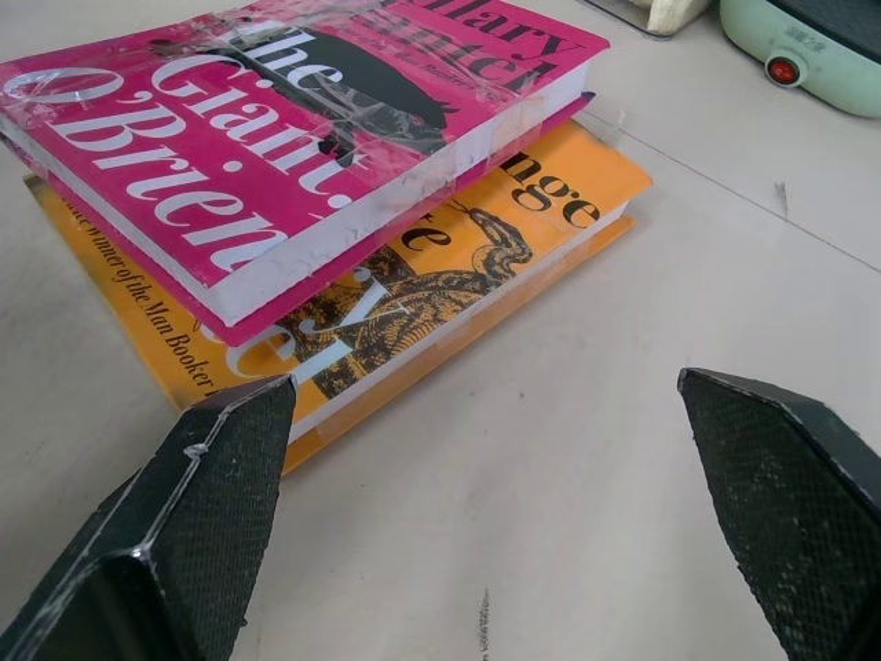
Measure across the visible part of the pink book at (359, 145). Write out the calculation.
Actual size ≈ 23.2 cm
Edge pixels: (82, 213), (583, 91)
Apparent size = √((583 − 82)² + (213 − 91)²) = 516 px
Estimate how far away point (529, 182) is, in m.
0.26
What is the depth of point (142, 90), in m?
0.21
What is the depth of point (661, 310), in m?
0.27
